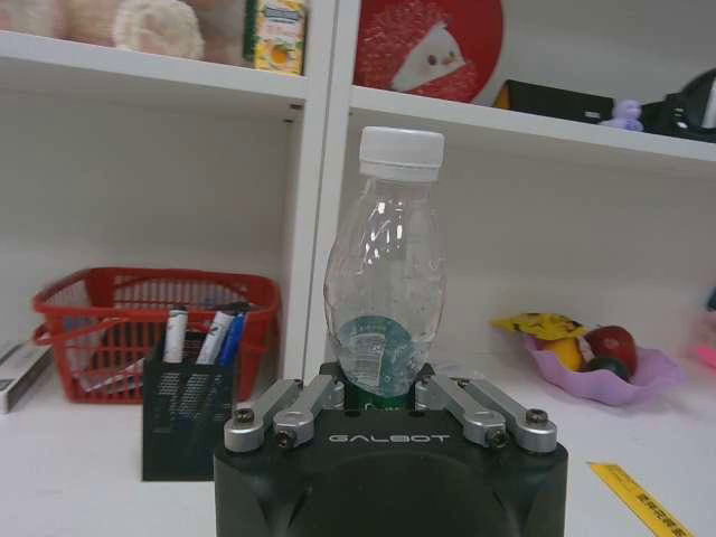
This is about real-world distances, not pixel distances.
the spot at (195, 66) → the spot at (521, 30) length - 49.9 cm
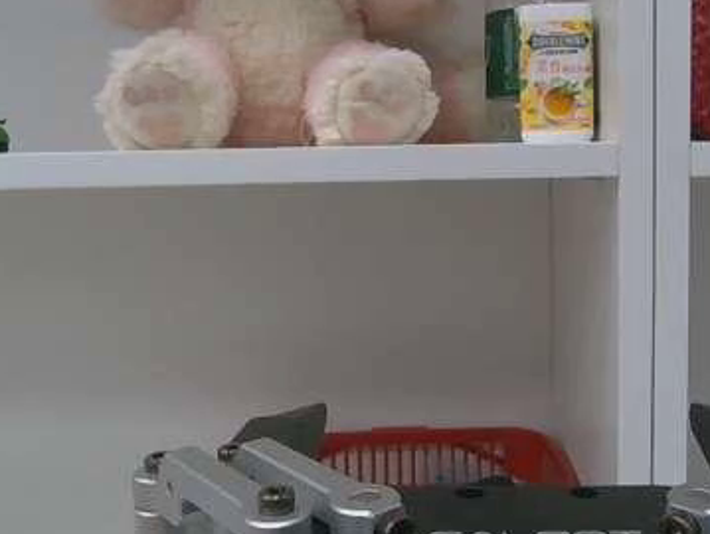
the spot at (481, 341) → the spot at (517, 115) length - 23.2 cm
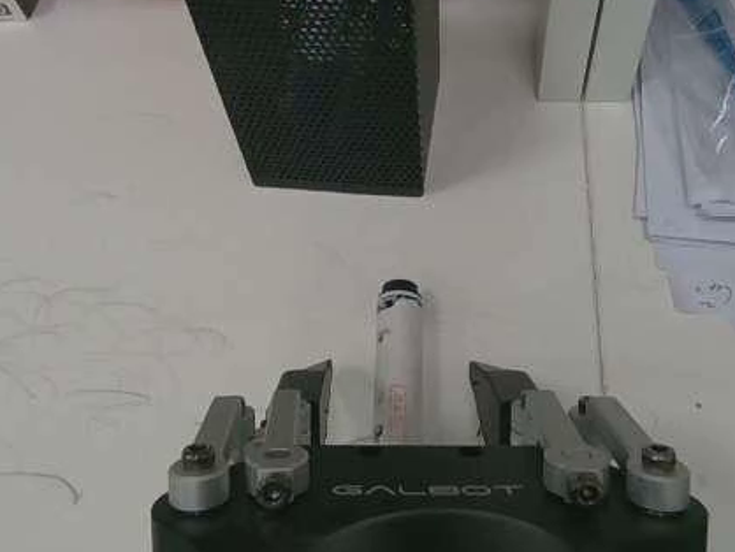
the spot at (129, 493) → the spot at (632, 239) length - 18.8 cm
